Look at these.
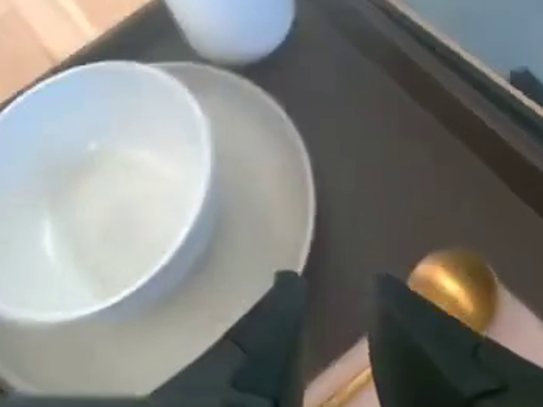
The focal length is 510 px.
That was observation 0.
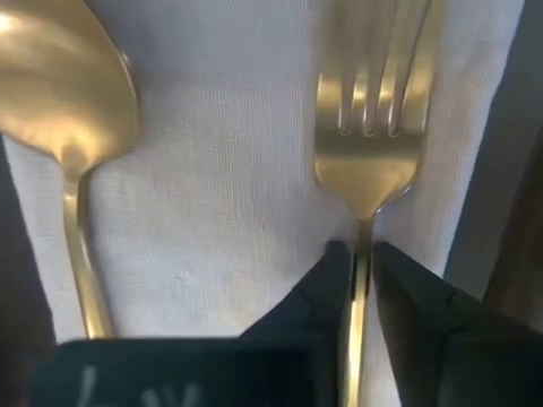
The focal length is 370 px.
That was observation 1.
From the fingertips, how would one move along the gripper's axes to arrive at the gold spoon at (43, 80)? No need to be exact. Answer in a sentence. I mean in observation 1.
Relative to the gripper's fingertips, the gold spoon at (43, 80) is positioned 72 mm left, 53 mm up and 12 mm back.
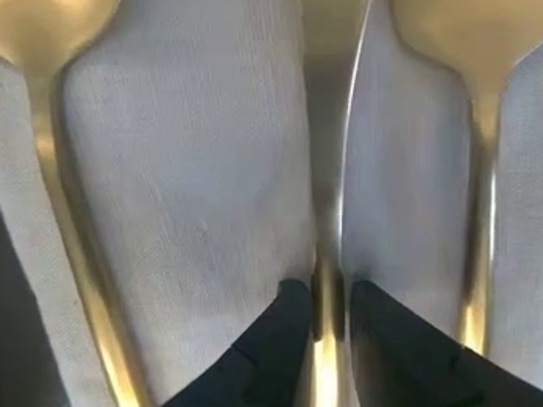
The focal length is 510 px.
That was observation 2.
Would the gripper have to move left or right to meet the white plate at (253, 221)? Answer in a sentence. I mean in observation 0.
Relative to my fingers, the white plate at (253, 221) is on my left.
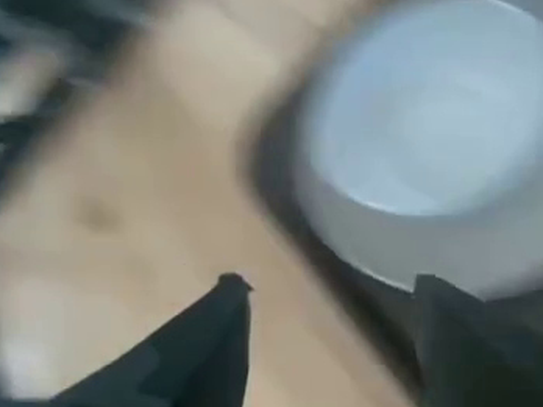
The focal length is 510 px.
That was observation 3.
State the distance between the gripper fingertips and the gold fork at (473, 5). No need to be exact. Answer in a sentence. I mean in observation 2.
The Euclidean distance from the gripper fingertips to the gold fork at (473, 5) is 64 mm.
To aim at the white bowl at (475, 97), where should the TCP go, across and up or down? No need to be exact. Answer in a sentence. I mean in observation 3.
For the TCP to aim directly at the white bowl at (475, 97), the required in-plane correction is 122 mm right and 13 mm up.
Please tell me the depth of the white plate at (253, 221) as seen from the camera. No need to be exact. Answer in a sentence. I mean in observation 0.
The white plate at (253, 221) sits 311 mm from the camera.
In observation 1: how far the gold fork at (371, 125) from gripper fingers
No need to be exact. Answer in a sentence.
From the fingertips, the distance to the gold fork at (371, 125) comes to 43 mm.
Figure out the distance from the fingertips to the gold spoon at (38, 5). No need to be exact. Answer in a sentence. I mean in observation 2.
The gold spoon at (38, 5) lies roughly 78 mm from the fingertips.
